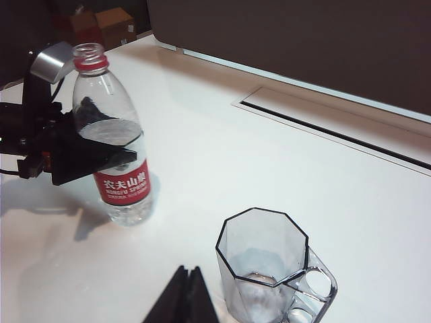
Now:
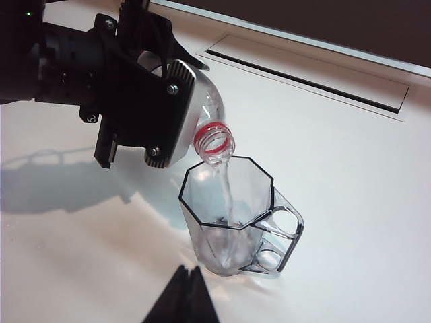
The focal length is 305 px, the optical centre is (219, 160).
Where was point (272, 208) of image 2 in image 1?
[306, 267]
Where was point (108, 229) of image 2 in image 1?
[144, 270]
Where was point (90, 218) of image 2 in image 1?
[129, 257]
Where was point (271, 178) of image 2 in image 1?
[306, 237]
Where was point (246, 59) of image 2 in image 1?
[282, 112]
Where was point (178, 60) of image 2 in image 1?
moved
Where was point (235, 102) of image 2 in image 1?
[270, 153]
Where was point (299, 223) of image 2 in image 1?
[332, 286]
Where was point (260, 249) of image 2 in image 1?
[292, 307]
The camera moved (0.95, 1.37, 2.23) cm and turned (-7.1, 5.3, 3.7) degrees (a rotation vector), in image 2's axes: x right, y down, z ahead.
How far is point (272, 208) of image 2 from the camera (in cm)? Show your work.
Match in image 1: (306, 267)
Lens distortion: small
Corrected for the turn = (306, 267) rotated by (7.1, -5.3, -3.7) degrees = (279, 220)
Parallax in y = 220 − 208 = 12 px
Pixels from centre = 220 − 160 = 60 px
Depth = (focal length × move down − pixels from centre × move ahead) / parallax = (305 × 1.37 − 60 × 2.23) / 12 = (417.85 − 133.8) / 12 = 284.05 / 12 = 23.7 cm
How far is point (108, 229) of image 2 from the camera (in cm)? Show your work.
Match in image 1: (144, 270)
Lens distortion: small
Corrected for the turn = (144, 270) rotated by (7.1, -5.3, -3.7) degrees = (123, 237)
Parallax in x = 123 − 108 = 15 px
Pixels from centre = 123 − 219 = -96 px
Depth = (focal length × move right − pixels from centre × move ahead) / parallax = (305 × 0.95 − (-96) × 2.23) / 15 = (289.75 − (-214.08)) / 15 = 503.83 / 15 = 33.6 cm
